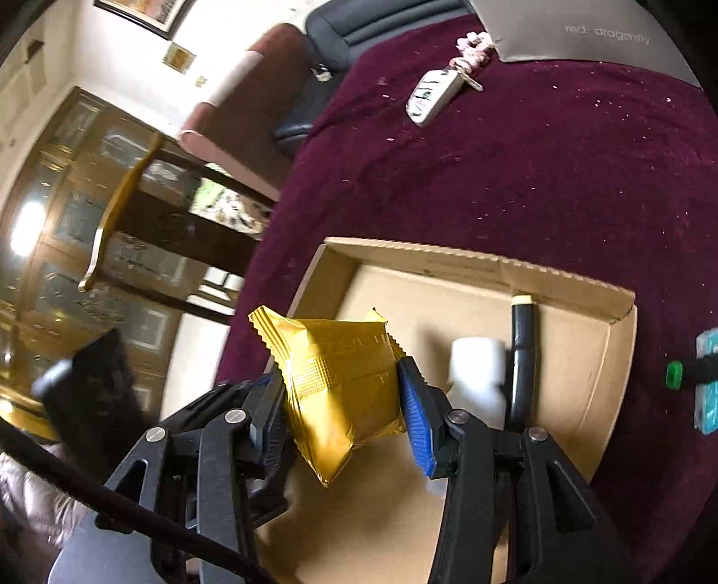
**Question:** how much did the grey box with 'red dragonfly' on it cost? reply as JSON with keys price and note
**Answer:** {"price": null, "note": "can't tell the price from the photo"}

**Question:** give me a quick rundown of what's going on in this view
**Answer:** A gripper is holding a shiny yellow packet over an open box that has a white bottle and a black cylindrical item in it. The box sits on a dark maroon cloth, with a grey box and a small white tag-like item further back. Behind that there's a wooden chair, dark seating and a wood-and-glass door or cabinet.

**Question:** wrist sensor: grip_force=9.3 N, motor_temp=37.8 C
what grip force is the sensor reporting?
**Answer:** 9.3 N

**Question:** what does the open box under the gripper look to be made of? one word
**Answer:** Cardboard

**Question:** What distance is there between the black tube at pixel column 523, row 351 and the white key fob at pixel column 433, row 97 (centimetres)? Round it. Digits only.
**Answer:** 24

